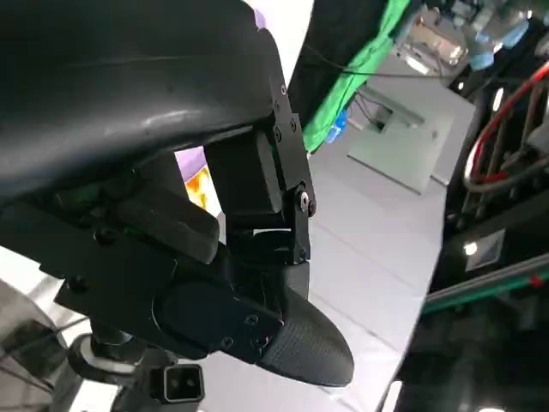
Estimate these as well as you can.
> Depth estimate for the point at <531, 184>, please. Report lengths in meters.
Roughly 3.63 m from the viewpoint.
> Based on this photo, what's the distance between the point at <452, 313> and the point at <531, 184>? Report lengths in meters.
Estimated: 1.65 m.
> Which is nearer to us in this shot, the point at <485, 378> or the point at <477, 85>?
The point at <485, 378>, I think.
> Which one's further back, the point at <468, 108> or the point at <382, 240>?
The point at <468, 108> sits farther back.
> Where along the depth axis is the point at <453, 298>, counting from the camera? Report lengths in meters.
That's 3.40 m.
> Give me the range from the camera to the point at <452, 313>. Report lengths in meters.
Approximately 3.50 m.
